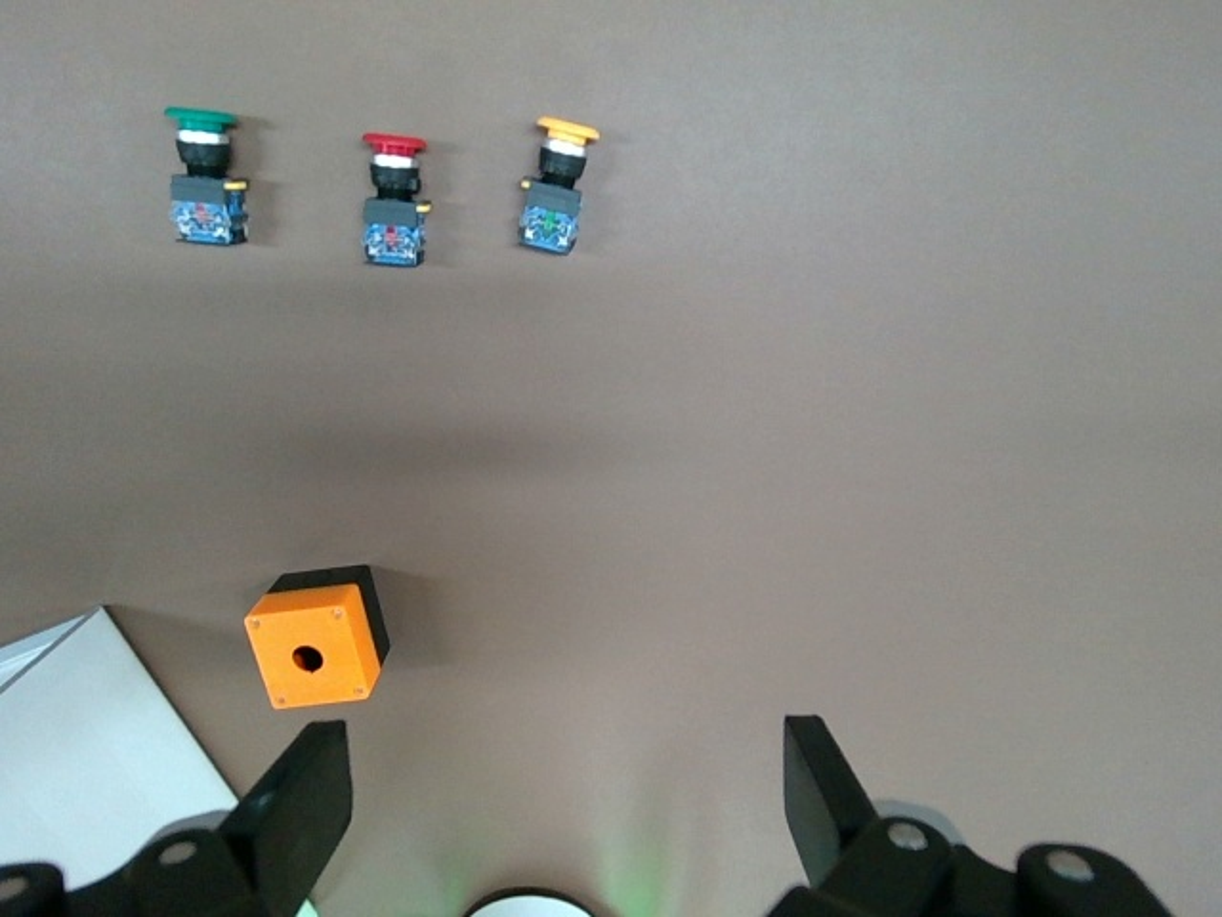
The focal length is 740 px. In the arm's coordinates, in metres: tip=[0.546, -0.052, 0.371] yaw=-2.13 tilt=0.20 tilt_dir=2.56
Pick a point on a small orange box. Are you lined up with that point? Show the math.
Small orange box: at (316, 631)
Spot straight below the gripper: (595, 376)
Offset right in the picture ≈ -0.198 m
Offset up in the picture ≈ -0.163 m
Picture right, in the arm's axes = (cos(yaw), sin(yaw)) = (cos(-2.13), sin(-2.13)) = (-0.531, -0.848)
Picture up, in the arm's axes = (-sin(yaw), cos(yaw)) = (0.848, -0.531)
Move = offset right × picture right + offset up × picture up = -0.198 × (-0.531, -0.848) + (-0.163) × (0.848, -0.531) = (-0.033, 0.254) m
New position = tip + move = (0.546, -0.052) + (-0.033, 0.254) = (0.513, 0.202) m
Length of the move = √((-0.033)² + 0.254²) = 0.256 m
Lined up (within 0.02 m)? 0.256 ≥ 0.02, so no
